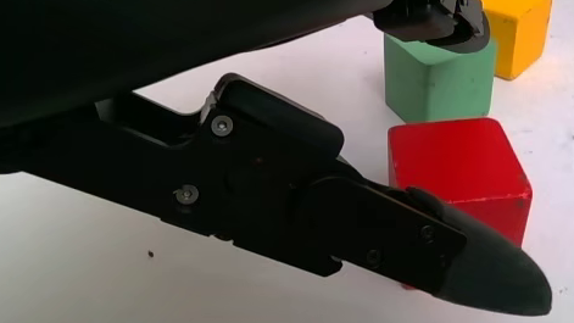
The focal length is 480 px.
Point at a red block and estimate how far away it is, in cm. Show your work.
Position in the image: (463, 160)
Opposite edges: (392, 128), (532, 194)
Apparent span = sqrt((532 - 392)^2 + (194 - 128)^2) = 155 px
Physical span: about 6.0 cm
Distance = focal length * physical span / apparent span = 480 * 6.0 / 155 = 18.6 cm
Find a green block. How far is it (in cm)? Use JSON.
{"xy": [434, 83], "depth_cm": 24.1}
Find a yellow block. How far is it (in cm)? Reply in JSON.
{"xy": [518, 10], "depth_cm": 28.4}
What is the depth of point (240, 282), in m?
0.201
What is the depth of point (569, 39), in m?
0.347
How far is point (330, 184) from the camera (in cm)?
9.3
